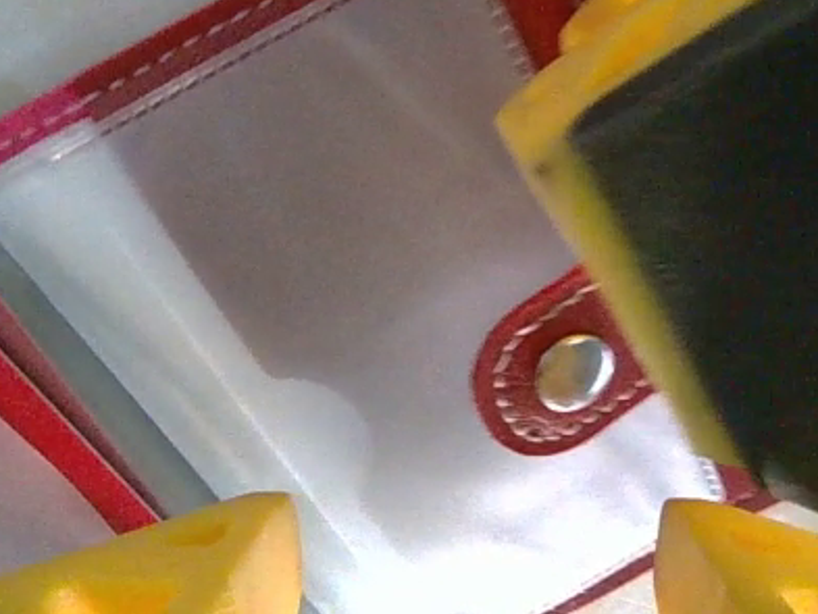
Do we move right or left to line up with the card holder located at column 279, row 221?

left

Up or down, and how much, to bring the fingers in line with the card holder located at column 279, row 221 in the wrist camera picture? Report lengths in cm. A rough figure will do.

up 3

